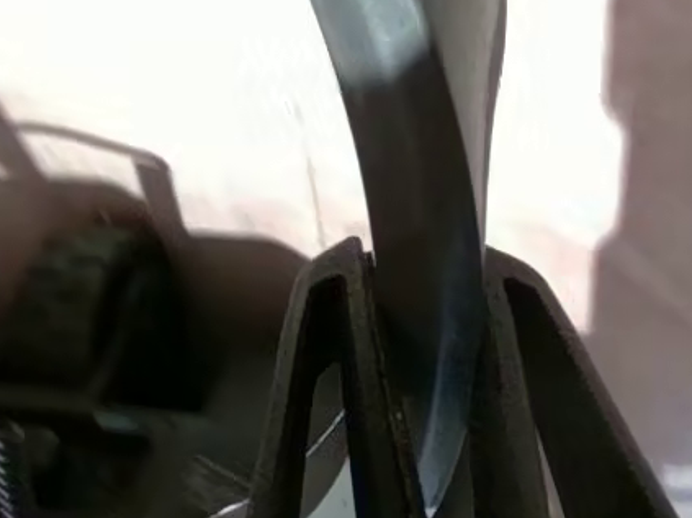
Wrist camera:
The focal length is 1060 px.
- front-most of the point at 463,281, the point at 534,43: the point at 463,281
- the point at 152,495 camera distance: 0.520 metres
- estimated 3D distance, the point at 192,286 to the point at 40,348: 0.145 metres
- the point at 123,298 vs the point at 192,286 farther: the point at 192,286
- the point at 40,348 depth from viewpoint: 0.599 metres
